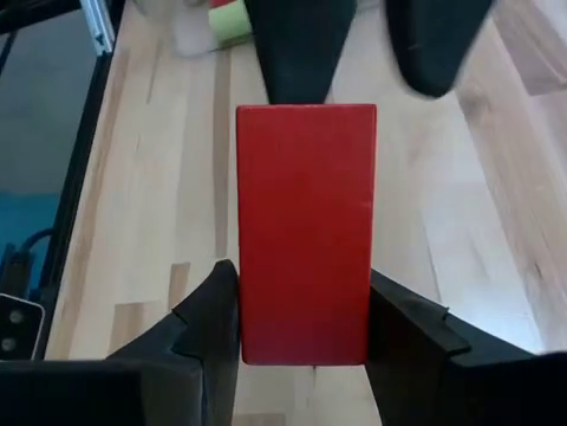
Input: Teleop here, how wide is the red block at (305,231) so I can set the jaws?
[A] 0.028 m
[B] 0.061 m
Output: A
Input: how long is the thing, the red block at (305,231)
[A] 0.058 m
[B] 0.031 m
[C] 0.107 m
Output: A
